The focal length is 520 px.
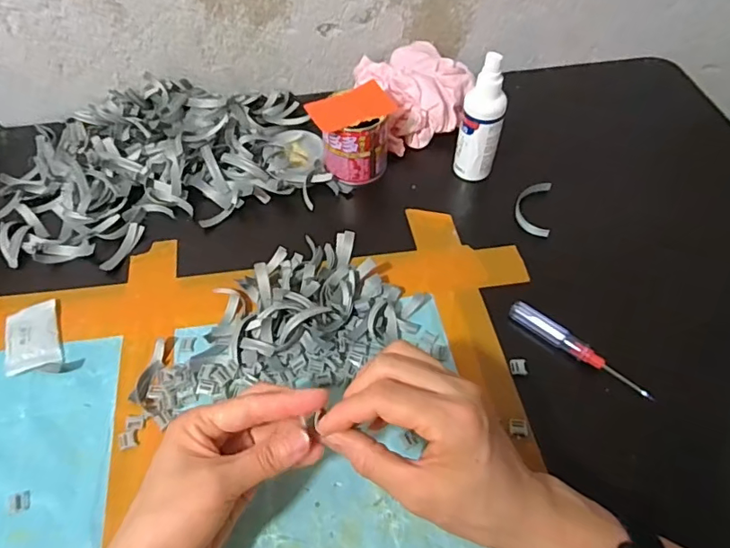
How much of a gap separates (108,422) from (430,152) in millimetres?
404

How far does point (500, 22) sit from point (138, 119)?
423 mm

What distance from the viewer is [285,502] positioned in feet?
1.17

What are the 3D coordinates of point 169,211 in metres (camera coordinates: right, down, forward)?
(-0.194, -0.062, 0.513)

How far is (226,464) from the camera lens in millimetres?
282

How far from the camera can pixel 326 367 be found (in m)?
0.41

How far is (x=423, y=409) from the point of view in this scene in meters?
0.27

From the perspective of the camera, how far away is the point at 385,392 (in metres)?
0.28

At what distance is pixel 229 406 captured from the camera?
304mm

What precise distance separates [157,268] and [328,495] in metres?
0.26

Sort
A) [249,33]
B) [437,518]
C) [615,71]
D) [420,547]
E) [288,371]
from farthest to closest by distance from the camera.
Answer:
1. [615,71]
2. [249,33]
3. [288,371]
4. [420,547]
5. [437,518]

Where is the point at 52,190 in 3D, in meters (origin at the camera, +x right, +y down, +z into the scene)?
(-0.317, -0.085, 0.525)

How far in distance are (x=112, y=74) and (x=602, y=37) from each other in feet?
1.93

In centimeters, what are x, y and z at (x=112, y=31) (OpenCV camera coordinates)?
(-26.5, -25.4, 54.4)

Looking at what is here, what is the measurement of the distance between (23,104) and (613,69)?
696mm

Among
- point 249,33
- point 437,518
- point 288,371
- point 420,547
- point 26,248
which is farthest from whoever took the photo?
point 249,33

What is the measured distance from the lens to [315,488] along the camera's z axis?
1.185 feet

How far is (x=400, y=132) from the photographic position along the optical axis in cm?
55.5

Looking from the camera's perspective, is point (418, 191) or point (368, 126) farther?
point (418, 191)

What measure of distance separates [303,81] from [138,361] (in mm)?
382

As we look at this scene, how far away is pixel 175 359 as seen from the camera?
0.42 meters

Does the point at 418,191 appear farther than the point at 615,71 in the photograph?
No

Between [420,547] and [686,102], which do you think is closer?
[420,547]
